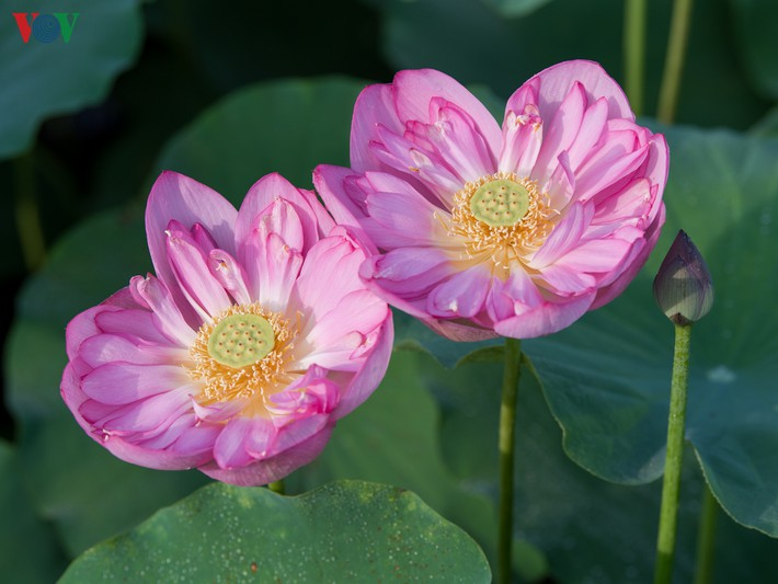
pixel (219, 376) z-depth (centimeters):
82.3
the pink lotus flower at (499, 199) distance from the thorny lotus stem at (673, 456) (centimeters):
16.8
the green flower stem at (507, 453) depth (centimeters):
88.2
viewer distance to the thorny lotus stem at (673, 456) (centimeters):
85.5
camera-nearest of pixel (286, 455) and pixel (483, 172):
pixel (286, 455)
